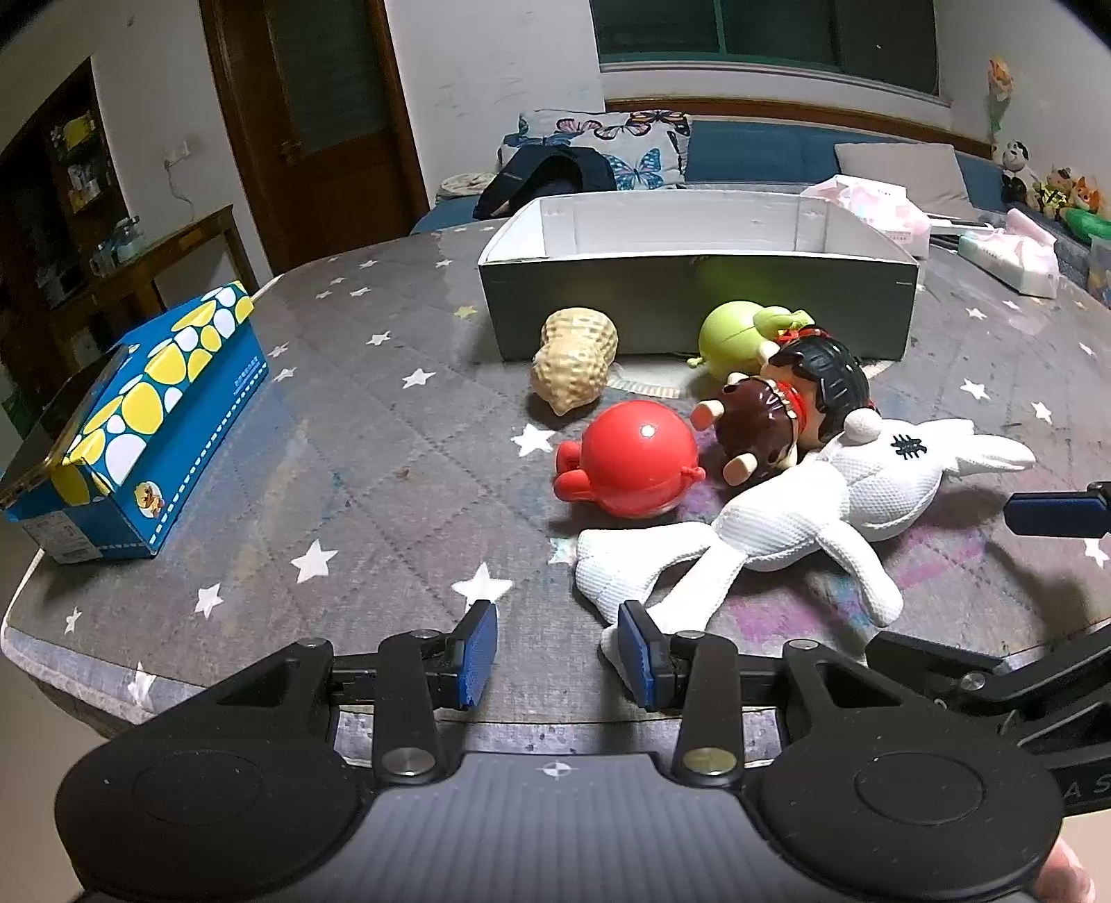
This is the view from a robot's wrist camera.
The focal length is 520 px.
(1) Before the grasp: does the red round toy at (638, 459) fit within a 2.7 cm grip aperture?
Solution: No
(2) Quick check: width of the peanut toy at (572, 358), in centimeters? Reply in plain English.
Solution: The span of the peanut toy at (572, 358) from edge to edge is 4.1 cm.
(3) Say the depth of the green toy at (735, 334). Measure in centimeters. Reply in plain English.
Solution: The camera is separated from the green toy at (735, 334) by 25.1 cm.
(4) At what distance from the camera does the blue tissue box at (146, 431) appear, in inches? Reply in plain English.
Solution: The estimated depth of the blue tissue box at (146, 431) from the camera is 9.5 in.
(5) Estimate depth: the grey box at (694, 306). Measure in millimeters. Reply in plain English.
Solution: Measured from the camera, the grey box at (694, 306) is 293 mm away.
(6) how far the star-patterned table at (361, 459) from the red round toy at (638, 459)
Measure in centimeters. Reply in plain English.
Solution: In the real scene, the star-patterned table at (361, 459) and the red round toy at (638, 459) are separated by 17.5 cm, point to point.
